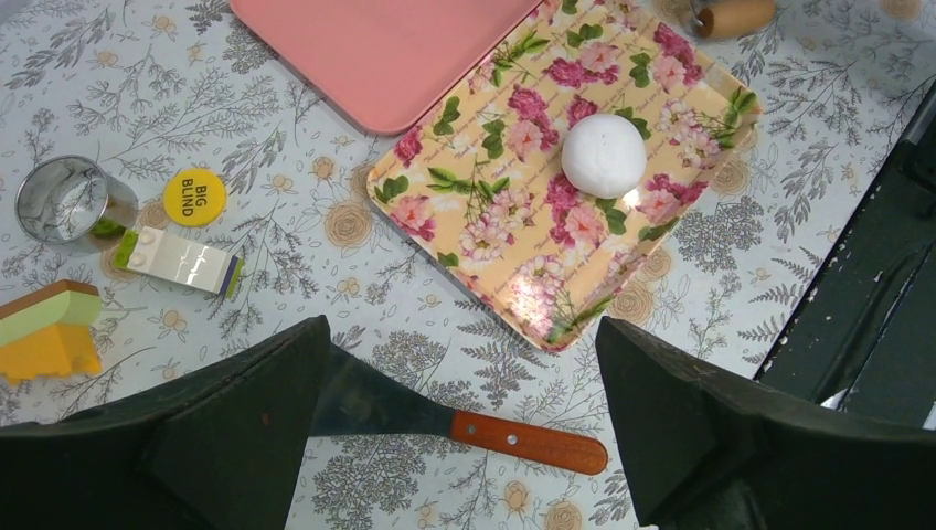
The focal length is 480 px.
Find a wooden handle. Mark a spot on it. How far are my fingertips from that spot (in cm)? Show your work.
Where the fingertips would meet: pixel (463, 330), depth ≈ 14.9 cm
Wooden handle: pixel (570, 452), depth ≈ 34.1 cm
Ahead = object depth - fingertip depth = 34.1 - 14.9 = 19.2 cm
Right of the fingertips ≈ 7.4 cm
Down from the fingertips ≈ 11.2 cm
Distance = sqrt(ahead^2 + right^2 + down^2) = sqrt(19.2^2 + 7.4^2 + 11.2^2) = 23.4 cm
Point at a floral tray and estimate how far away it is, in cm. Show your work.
Pixel: (544, 247)
Edges: (474, 71), (662, 236)
Size in the image = sqrt((662 - 474)^2 + (236 - 71)^2) = 250 px
Actual size ≈ 21.3 cm
Distance from the camera = focal length * actual size / size in the image = 480 * 21.3 / 250 = 40.9 cm
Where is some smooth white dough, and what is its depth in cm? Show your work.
Pixel: (603, 148)
Edges: (562, 156), (646, 156)
Size in the image = 646 - 562 = 84 px
Actual size ≈ 6.6 cm
Distance from the camera = focal length * actual size / size in the image = 480 * 6.6 / 84 = 37.7 cm
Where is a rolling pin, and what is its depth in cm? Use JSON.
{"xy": [720, 24], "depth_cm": 41.5}
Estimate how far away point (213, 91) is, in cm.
41.5
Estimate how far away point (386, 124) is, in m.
0.409
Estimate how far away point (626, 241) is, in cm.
39.2
